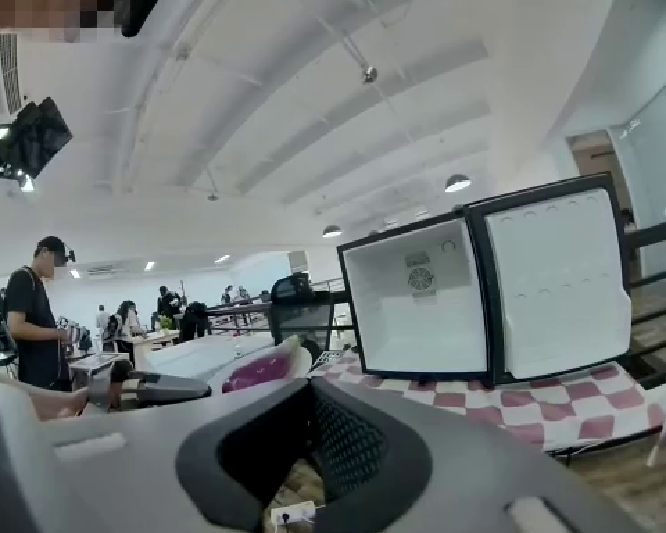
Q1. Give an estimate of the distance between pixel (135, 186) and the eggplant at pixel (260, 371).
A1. It comes to 485.7cm.

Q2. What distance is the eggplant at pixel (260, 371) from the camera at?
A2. Roughly 22.9cm from the viewpoint.

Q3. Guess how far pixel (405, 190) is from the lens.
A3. Close to 550.9cm.

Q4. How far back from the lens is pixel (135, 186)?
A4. Around 291.4cm.

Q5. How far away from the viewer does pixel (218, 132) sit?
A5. About 282.7cm from the camera.

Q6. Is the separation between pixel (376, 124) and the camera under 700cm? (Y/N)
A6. Y

